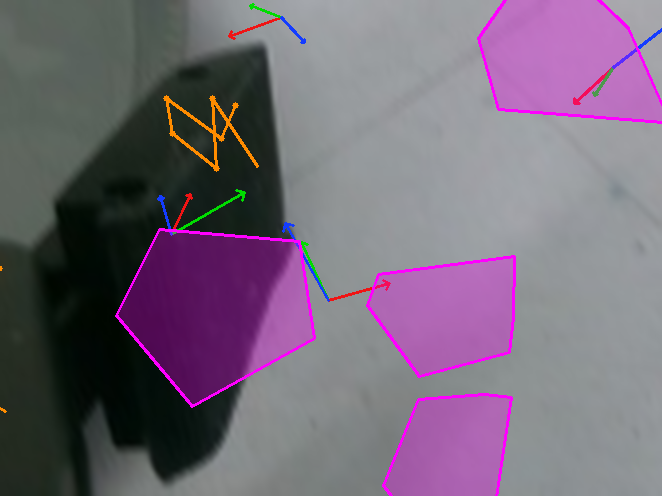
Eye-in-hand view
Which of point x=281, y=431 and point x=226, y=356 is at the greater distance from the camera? point x=281, y=431
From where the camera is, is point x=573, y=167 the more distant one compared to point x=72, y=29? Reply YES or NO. NO
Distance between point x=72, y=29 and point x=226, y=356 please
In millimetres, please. 122
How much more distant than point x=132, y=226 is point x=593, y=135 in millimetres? 83
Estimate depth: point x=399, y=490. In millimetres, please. 142
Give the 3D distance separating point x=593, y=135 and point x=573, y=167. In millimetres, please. 8
